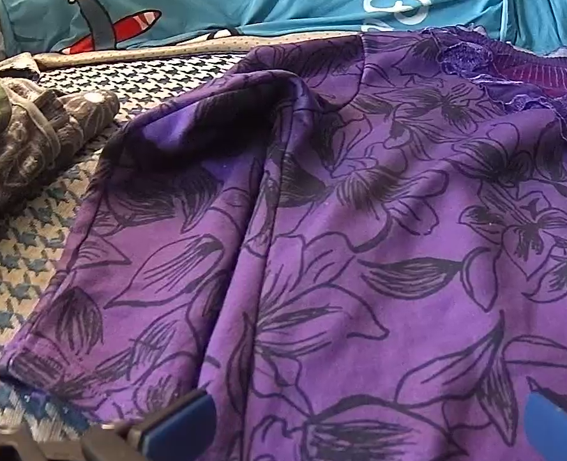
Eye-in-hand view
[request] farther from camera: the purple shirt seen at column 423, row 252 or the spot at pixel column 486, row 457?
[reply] purple shirt seen at column 423, row 252
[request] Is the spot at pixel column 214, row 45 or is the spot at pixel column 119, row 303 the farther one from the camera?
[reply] spot at pixel column 214, row 45
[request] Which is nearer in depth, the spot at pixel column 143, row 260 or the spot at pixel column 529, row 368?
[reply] spot at pixel column 529, row 368
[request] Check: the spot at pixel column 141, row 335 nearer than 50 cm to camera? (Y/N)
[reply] Y
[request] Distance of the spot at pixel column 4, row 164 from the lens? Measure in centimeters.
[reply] 28.4
